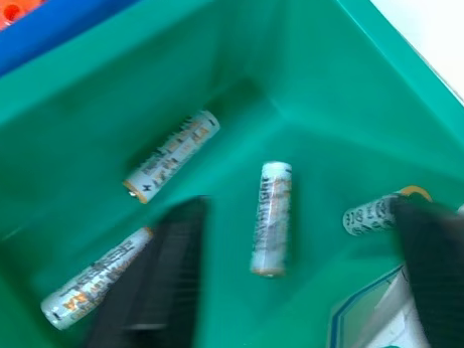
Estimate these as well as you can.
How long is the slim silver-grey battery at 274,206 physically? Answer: approx. 5.2 cm
